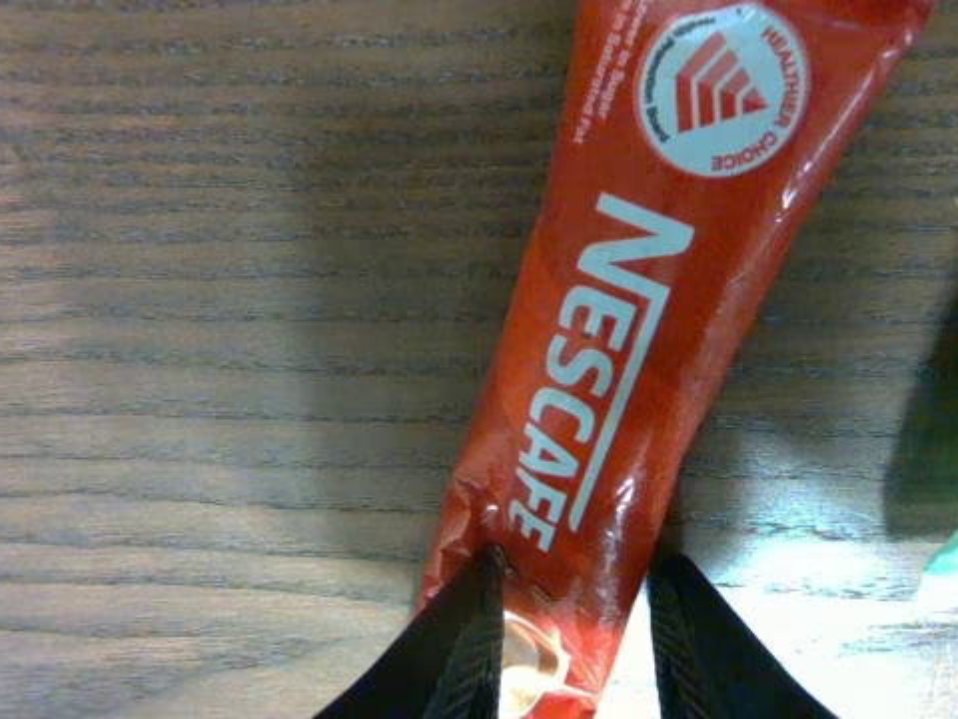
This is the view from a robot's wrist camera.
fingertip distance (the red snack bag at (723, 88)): 7 centimeters
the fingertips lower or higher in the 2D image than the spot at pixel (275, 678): higher
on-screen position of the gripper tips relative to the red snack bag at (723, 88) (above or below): below
